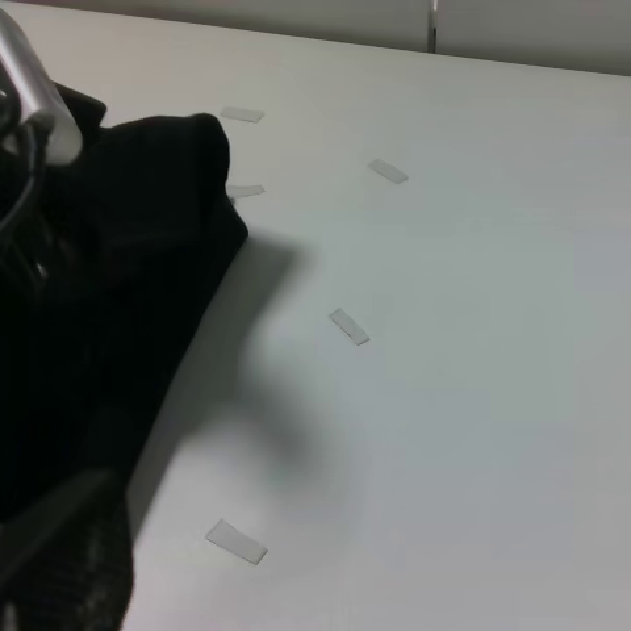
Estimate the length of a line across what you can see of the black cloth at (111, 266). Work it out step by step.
True size ≈ 20.7 cm
Endpoints: (1, 519), (177, 118)
Size in pixels = √((177 − 1)² + (519 − 118)²) = 438 px
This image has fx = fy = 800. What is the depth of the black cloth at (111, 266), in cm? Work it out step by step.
Distance = focal length × true size ÷ size in pixels = 800 × 20.7 ÷ 438 = 37.8 cm
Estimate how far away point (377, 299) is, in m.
0.476
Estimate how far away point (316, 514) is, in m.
0.378
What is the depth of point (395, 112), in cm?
61.0
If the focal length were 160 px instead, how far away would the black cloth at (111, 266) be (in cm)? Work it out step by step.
Distance = focal length × true size ÷ size in pixels = 160 × 20.7 ÷ 438 = 7.6 cm
